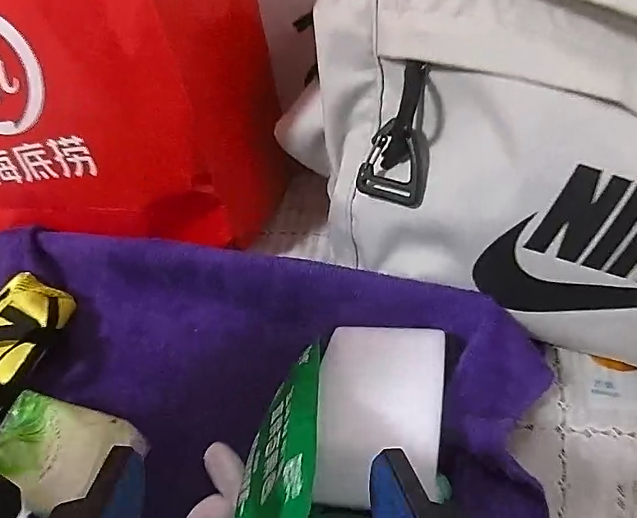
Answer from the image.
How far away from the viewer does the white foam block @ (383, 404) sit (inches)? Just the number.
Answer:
7.0
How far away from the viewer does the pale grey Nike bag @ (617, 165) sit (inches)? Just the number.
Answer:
6.9
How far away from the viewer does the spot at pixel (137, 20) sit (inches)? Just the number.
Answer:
7.6
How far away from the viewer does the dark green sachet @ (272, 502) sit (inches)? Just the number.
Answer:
4.8
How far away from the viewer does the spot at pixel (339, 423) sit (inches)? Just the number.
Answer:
6.9
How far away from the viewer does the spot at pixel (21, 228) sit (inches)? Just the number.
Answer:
12.0
